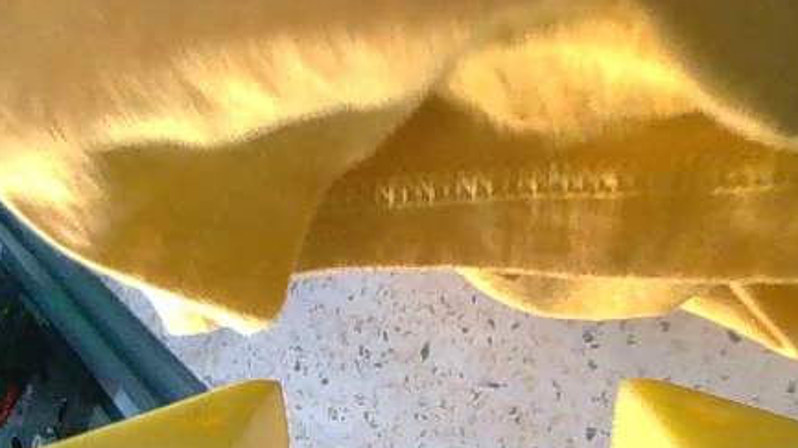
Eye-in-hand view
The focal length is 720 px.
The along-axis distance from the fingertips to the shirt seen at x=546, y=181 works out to 1.5 in.
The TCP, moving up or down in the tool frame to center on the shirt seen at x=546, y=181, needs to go 0.5 in up.
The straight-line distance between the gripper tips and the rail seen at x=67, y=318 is 14.7 in.
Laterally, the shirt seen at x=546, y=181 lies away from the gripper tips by 0.7 in to the right.
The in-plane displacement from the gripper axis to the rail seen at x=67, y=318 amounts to 8.2 in to the left and 7.4 in down.
